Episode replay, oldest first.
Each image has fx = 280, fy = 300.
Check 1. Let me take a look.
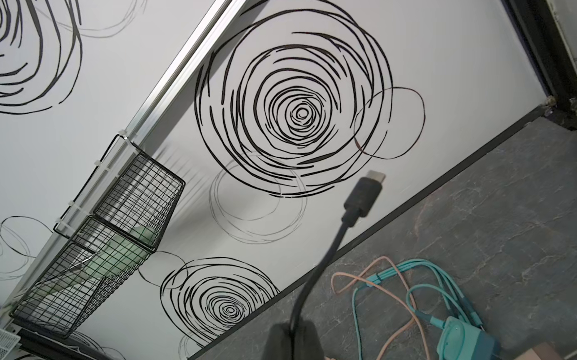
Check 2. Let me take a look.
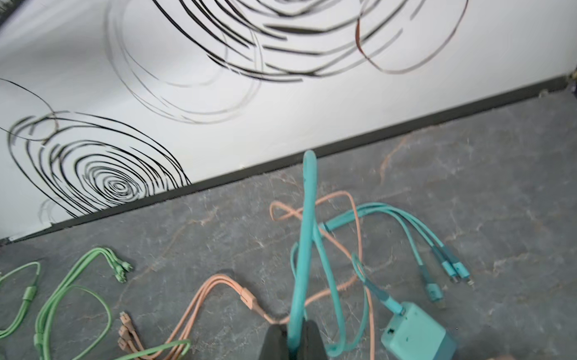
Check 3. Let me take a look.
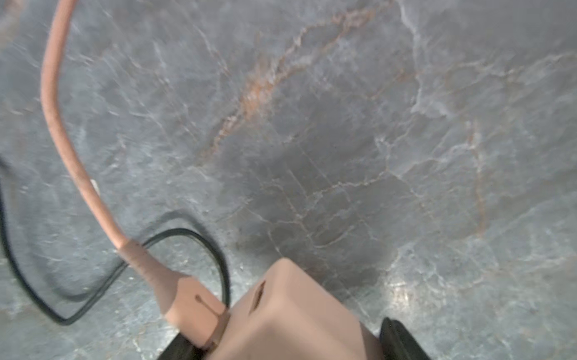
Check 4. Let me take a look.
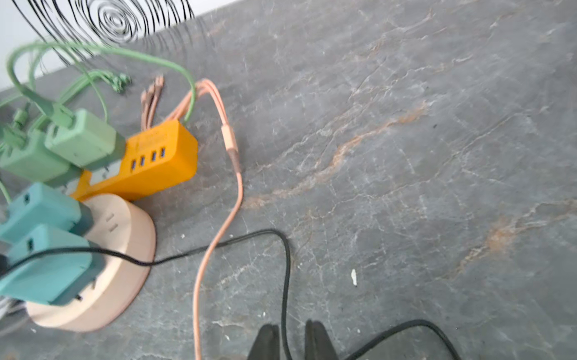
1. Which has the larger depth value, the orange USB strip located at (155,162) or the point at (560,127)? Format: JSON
{"answer": "orange USB strip located at (155,162)"}
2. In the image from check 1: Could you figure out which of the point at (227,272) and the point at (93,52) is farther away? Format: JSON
{"answer": "point at (227,272)"}
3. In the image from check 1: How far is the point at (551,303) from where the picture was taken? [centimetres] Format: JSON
{"answer_cm": 27.7}
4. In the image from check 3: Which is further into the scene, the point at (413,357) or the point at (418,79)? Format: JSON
{"answer": "point at (418,79)"}
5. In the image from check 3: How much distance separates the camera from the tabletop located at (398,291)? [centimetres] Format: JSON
{"answer_cm": 11.7}
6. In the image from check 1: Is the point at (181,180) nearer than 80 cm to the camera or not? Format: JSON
{"answer": true}
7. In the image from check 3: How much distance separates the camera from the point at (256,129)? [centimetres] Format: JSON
{"answer_cm": 11.4}
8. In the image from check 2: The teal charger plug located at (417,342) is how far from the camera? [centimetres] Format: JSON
{"answer_cm": 22.9}
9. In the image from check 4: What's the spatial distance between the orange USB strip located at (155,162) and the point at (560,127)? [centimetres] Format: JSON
{"answer_cm": 29.8}
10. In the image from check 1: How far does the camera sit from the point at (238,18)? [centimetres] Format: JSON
{"answer_cm": 39.8}
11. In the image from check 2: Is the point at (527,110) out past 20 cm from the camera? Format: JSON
{"answer": true}
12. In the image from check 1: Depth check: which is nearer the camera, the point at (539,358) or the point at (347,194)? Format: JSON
{"answer": "point at (539,358)"}
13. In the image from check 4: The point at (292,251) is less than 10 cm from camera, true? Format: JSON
{"answer": false}
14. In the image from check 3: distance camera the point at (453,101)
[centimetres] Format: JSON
{"answer_cm": 10.4}
